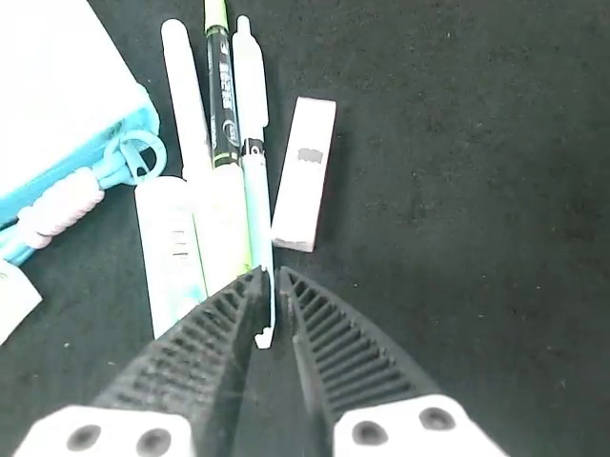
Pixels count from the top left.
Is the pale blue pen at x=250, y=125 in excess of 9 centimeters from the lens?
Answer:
yes
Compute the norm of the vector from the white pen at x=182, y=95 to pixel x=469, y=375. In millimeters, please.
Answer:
About 153 millimeters.
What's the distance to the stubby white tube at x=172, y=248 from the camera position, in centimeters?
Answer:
15.7 centimeters.
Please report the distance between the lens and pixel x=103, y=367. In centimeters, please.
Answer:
Depth: 15.6 centimeters.
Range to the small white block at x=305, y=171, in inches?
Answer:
Roughly 6.6 inches.
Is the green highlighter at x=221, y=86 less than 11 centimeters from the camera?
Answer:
no
